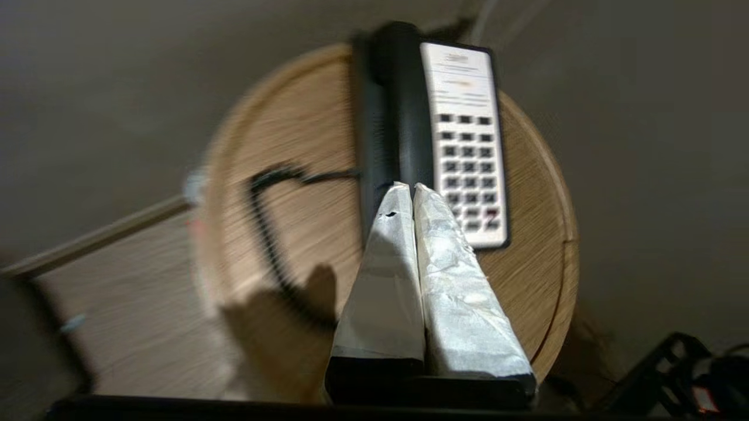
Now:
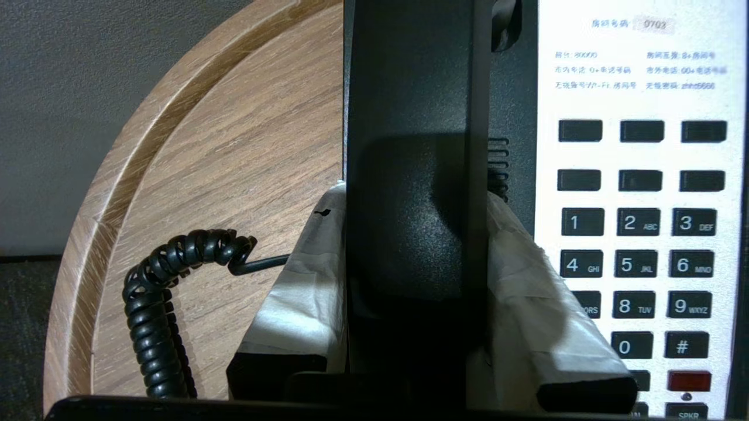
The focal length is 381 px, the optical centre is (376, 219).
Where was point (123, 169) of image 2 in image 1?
[232, 131]
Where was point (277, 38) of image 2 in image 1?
[309, 76]
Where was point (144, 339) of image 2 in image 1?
[255, 211]
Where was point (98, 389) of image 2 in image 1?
[219, 246]
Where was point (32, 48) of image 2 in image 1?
[123, 69]
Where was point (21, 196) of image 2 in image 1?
[13, 190]
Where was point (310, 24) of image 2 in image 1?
[325, 72]
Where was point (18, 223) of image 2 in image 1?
out of view
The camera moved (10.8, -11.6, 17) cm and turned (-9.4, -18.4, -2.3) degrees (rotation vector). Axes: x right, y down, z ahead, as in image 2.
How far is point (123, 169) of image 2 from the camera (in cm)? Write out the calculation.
In image 1: (232, 131)
Lens distortion: small
With the camera's turn undone = (232, 131) rotated by (9.4, 18.4, 2.3) degrees = (362, 66)
Disparity in x = 362 − 123 = 239 px
Pixels from centre = 362 − 376 = -14 px
Depth = (focal length × move right − pixels from centre × move ahead) / disparity = (381 × 10.8 − (-14) × 17) / 239 = (4114.8 − (-238)) / 239 = 4352.8 / 239 = 18.2 cm
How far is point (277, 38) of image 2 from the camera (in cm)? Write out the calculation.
In image 1: (309, 76)
Lens distortion: small
With the camera's turn undone = (309, 76) rotated by (9.4, 18.4, 2.3) degrees = (440, -1)
Disparity in x = 440 − 277 = 163 px
Pixels from centre = 440 − 376 = 64 px
Depth = (focal length × move right − pixels from centre × move ahead) / disparity = (381 × 10.8 − 64 × 17) / 163 = (4114.8 − 1088) / 163 = 3026.8 / 163 = 18.6 cm
